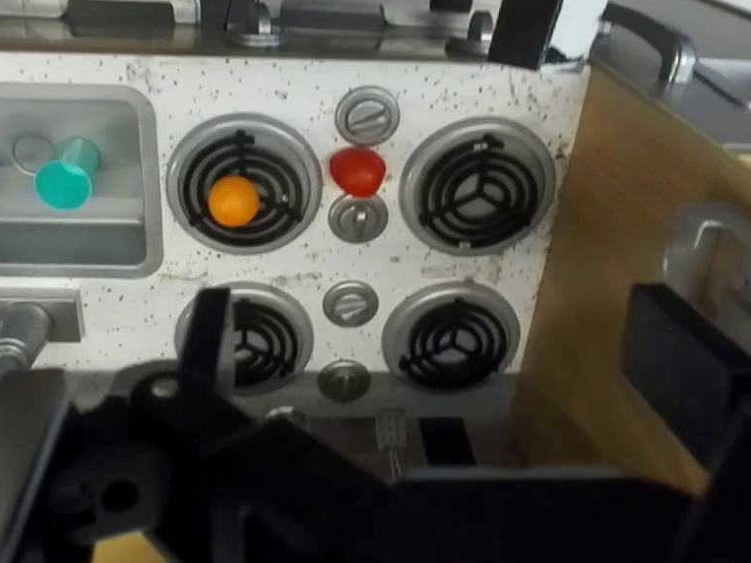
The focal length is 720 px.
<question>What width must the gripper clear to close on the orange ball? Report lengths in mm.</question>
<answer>Approximately 42 millimeters.</answer>
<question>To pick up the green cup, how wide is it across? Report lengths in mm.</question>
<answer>Approximately 42 millimeters.</answer>
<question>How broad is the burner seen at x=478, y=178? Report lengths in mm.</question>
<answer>Approximately 129 millimeters.</answer>
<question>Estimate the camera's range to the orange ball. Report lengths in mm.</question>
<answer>Approximately 598 millimeters.</answer>
